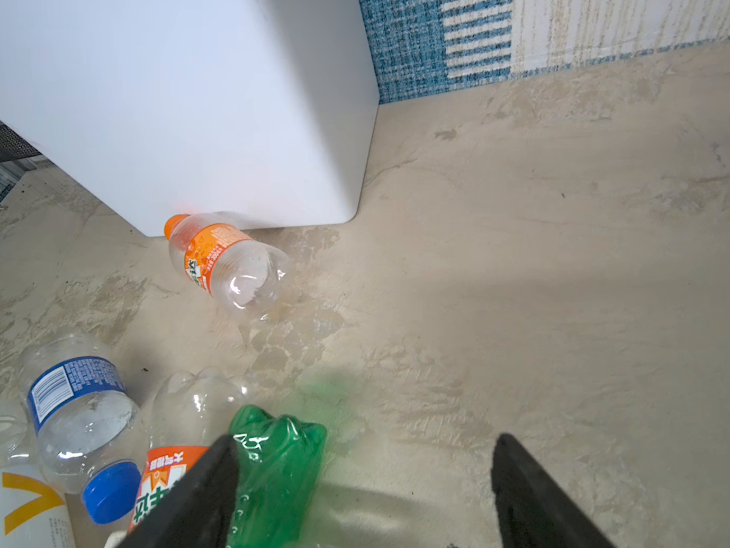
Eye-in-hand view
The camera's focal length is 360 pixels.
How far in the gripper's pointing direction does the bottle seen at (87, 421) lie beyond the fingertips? About 11.1 centimeters
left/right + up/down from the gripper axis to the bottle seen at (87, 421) Left: 18.7 centimeters, then down: 11.4 centimeters
